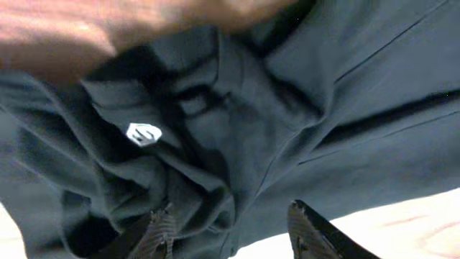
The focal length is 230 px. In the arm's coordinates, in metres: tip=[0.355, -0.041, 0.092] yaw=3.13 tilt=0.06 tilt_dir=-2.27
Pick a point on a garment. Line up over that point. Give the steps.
Garment: pixel (313, 119)
Spot straight below the gripper: (226, 130)
Offset right in the image ≈ 0.061 m
Offset up in the image ≈ 0.012 m
Image right, in the arm's axes = (cos(yaw), sin(yaw)) = (cos(3.13), sin(3.13)) = (-1.000, 0.012)
Image up, in the arm's axes = (-sin(yaw), cos(yaw)) = (-0.012, -1.000)
Move = offset right * image right + offset up * image up = 0.061 * (-1.000, 0.012) + 0.012 * (-0.012, -1.000) = (-0.061, -0.011) m
New position = tip + move = (0.355, -0.041) + (-0.061, -0.011) = (0.294, -0.052) m
Length of the move = sqrt((-0.061)^2 + (-0.011)^2) = 0.062 m
Lined up to begin with (within 0.02 m)? 0.062 >= 0.02, so no
